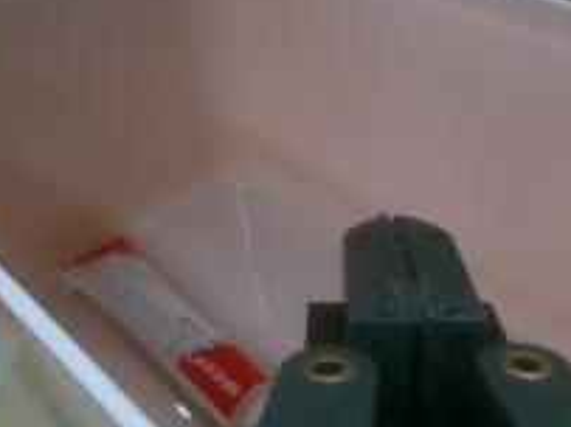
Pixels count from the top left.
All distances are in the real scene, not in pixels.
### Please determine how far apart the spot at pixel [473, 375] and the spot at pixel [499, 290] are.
approx. 0.187 meters

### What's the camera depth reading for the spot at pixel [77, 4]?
approx. 0.237 meters

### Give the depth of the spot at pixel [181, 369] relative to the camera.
approx. 0.228 meters

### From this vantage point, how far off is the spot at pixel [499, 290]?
approx. 0.243 meters

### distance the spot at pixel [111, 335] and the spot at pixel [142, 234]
approx. 0.057 meters

